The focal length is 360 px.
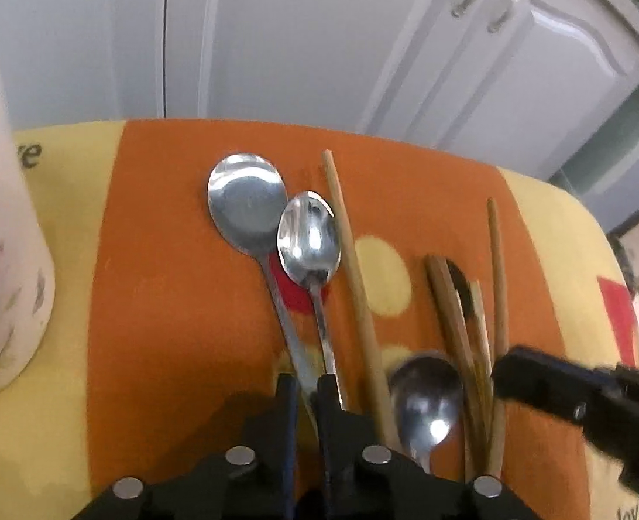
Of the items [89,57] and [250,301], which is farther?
[89,57]

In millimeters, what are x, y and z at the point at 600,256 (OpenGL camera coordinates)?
(259, 12, -258)

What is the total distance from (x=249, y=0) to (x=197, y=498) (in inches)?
21.47

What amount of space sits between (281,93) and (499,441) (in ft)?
1.912

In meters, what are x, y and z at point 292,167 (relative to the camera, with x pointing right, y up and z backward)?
(-0.014, 0.050, -0.192)

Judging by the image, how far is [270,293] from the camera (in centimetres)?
15.2

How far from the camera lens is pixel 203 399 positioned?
0.402ft

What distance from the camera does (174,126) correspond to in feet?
0.613

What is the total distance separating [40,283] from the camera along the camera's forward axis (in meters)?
0.107

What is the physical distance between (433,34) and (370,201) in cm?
45.3

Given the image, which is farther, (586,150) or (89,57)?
(586,150)

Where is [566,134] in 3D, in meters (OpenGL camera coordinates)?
(0.565, 0.305, -0.650)

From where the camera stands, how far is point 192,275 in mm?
146

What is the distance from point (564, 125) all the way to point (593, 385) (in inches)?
30.64

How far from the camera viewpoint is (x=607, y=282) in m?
0.243

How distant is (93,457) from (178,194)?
124 millimetres

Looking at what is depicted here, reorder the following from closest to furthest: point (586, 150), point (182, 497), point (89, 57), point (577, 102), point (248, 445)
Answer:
point (182, 497) < point (248, 445) < point (89, 57) < point (577, 102) < point (586, 150)

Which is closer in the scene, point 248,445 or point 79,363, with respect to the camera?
point 248,445

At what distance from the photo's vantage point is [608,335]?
8.32 inches

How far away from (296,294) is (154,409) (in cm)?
7.6

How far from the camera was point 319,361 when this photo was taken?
142 mm

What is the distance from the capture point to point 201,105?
0.561 metres

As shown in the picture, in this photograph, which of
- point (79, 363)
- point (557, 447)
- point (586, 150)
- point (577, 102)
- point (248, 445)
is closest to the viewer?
point (248, 445)
